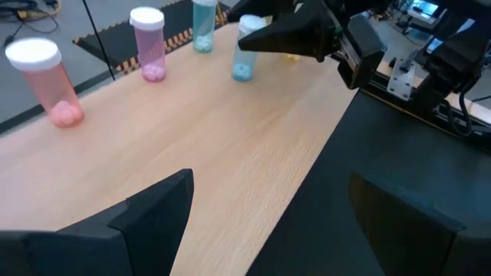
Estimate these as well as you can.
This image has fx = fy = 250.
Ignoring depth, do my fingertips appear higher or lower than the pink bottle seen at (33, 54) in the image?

The fingertips are lower in the image.

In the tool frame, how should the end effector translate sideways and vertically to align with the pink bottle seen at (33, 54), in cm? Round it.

Move 14 cm left and 5 cm up.

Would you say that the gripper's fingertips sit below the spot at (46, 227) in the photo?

No.

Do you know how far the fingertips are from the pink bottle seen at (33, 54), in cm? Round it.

16 cm from the fingertips.

